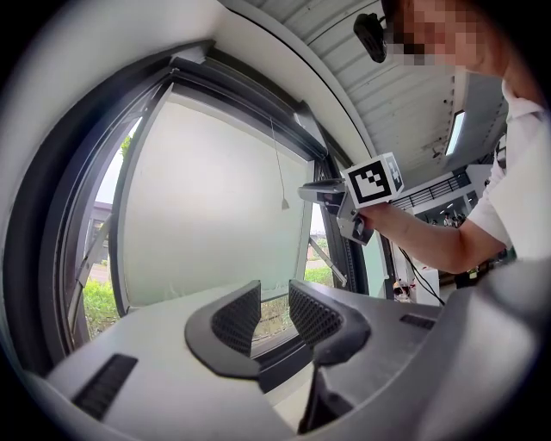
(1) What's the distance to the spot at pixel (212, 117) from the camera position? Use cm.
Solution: 39.6
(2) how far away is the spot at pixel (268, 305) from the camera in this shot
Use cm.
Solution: 53.3
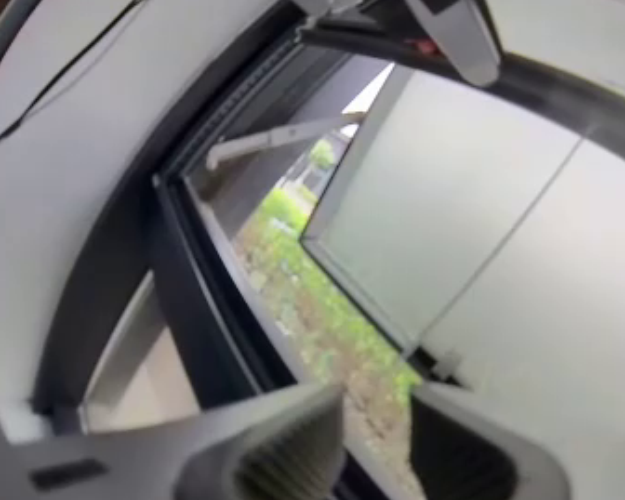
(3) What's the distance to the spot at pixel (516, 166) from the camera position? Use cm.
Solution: 34.7
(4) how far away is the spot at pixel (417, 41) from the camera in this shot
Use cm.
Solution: 19.3
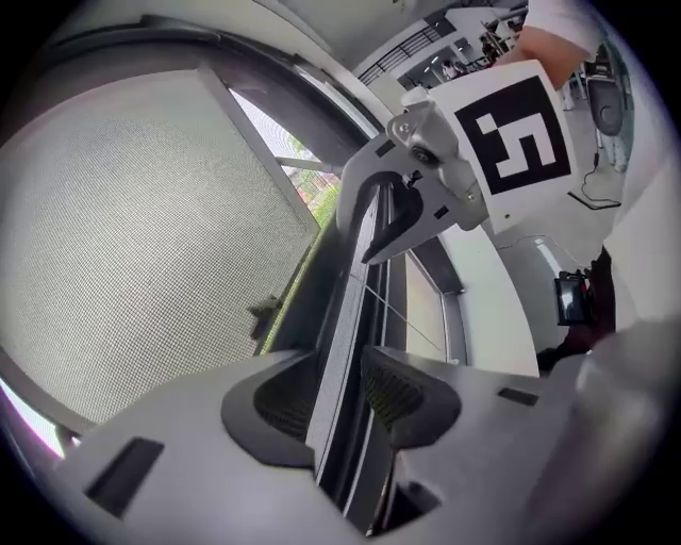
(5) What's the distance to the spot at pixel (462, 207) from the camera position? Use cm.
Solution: 10.1
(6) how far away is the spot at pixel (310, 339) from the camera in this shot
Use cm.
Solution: 11.0
